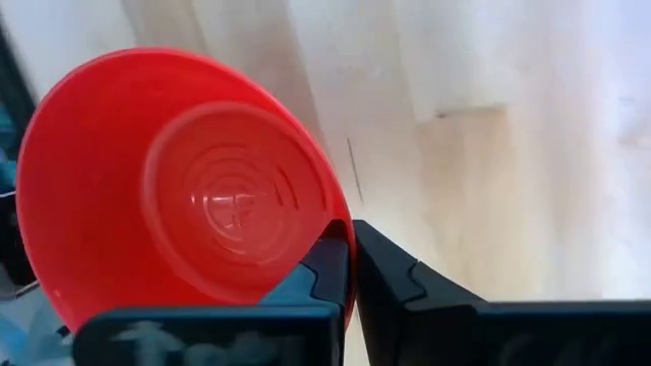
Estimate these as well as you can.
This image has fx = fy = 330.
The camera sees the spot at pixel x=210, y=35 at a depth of 152 mm.
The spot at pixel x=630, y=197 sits 156 mm from the camera.
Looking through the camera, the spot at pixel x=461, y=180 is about 160 mm away.
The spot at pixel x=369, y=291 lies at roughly 82 mm from the camera.
